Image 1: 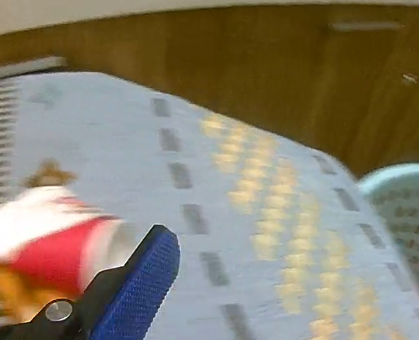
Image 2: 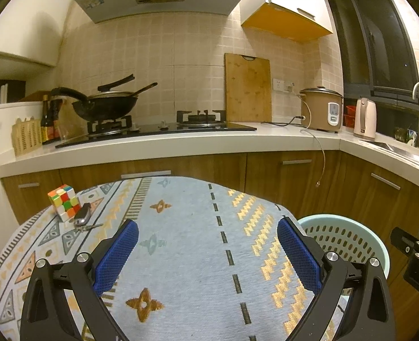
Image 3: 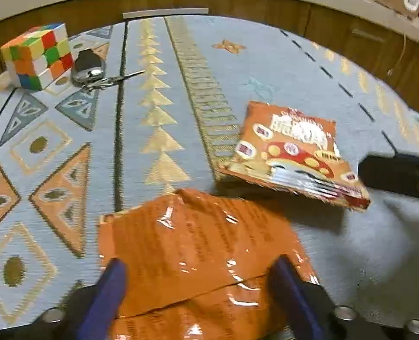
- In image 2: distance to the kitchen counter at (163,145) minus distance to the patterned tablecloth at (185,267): 0.249 meters.
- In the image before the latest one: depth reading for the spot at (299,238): 0.082 meters.
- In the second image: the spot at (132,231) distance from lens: 0.100 meters.
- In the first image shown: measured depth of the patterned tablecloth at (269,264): 0.252 meters.
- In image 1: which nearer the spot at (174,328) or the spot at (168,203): The spot at (174,328).
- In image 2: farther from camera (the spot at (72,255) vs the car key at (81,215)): The car key at (81,215).
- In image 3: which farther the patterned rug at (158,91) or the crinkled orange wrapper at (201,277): The patterned rug.
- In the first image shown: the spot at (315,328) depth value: 0.221 meters.
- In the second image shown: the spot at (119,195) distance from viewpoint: 0.365 meters.
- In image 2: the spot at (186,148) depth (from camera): 0.453 meters.
